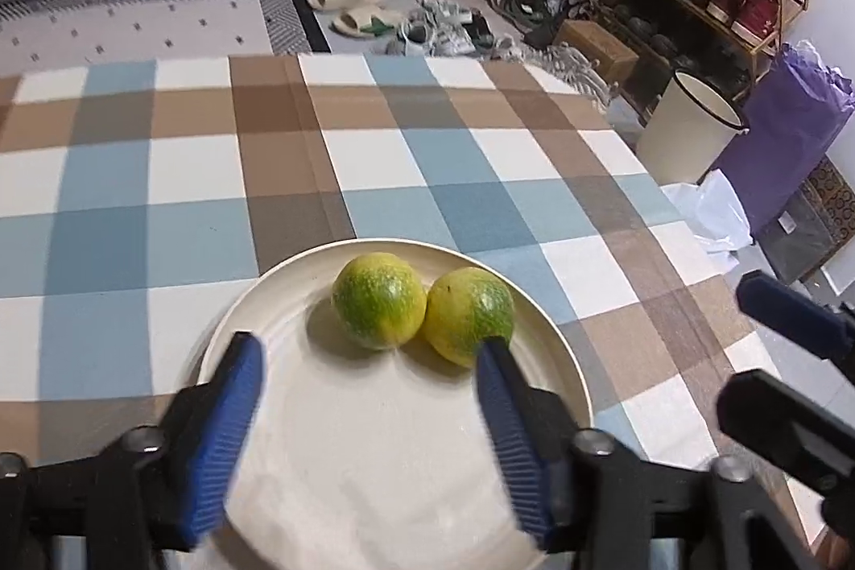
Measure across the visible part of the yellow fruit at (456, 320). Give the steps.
Real span ≈ 5.0 cm
Edges: (428, 340), (507, 286)
Span in pixels = sqrt((507 - 428)^2 + (340 - 286)^2) = 96 px
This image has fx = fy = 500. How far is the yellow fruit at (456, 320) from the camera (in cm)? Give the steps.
Depth = focal length * real span / span in pixels = 500 * 5.0 / 96 = 26.0 cm
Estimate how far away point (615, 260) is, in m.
0.356
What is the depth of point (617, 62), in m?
1.356
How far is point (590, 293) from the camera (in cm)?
32.9
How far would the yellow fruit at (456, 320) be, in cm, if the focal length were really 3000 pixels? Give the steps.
Depth = focal length * real span / span in pixels = 3000 * 5.0 / 96 = 156.2 cm
